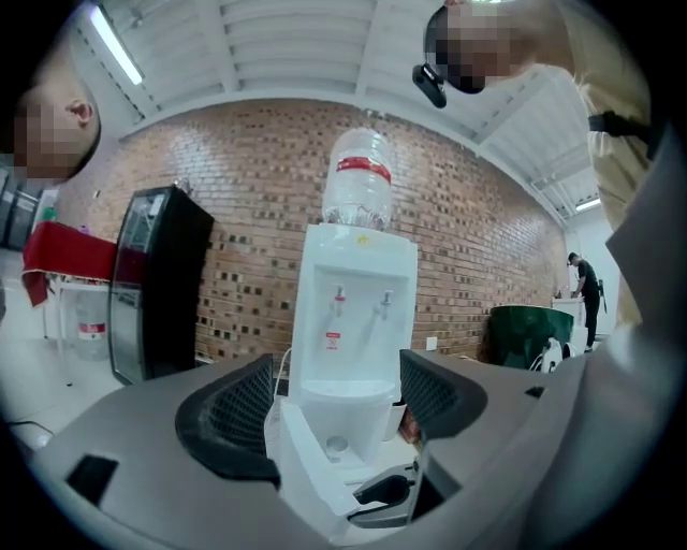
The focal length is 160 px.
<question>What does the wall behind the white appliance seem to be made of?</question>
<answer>The wall seems to be made of brick.</answer>
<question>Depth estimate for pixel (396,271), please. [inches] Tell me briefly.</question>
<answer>Estimated at 15.5 in.</answer>
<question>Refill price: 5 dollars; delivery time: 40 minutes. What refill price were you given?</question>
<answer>5 dollars</answer>
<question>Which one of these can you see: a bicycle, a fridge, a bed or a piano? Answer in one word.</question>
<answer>Fridge</answer>
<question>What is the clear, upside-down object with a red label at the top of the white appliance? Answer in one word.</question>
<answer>Bottle</answer>
